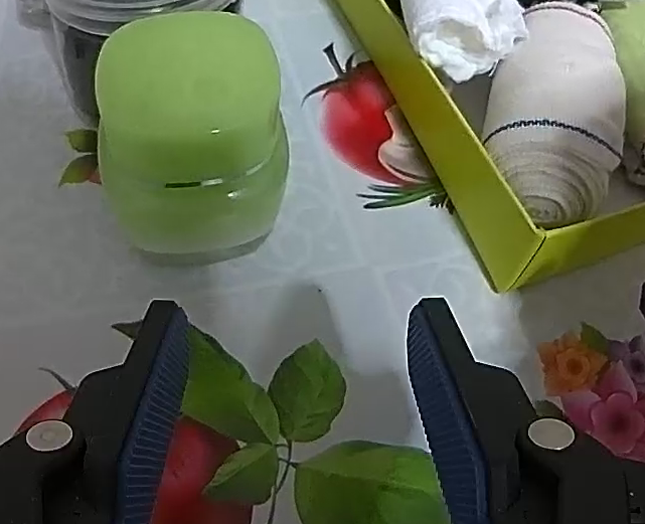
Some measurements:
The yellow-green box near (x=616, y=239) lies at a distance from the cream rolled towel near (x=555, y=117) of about 4.9cm.
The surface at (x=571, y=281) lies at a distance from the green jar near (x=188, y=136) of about 13.4cm.
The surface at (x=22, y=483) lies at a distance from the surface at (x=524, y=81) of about 17.2cm.
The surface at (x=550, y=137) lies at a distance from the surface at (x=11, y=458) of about 15.4cm.
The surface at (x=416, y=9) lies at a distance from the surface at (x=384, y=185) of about 6.0cm.
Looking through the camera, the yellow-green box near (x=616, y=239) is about 18.7cm away.
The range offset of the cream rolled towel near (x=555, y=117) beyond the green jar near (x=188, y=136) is 2.9cm.
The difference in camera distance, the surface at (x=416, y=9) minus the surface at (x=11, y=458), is 11.3cm.
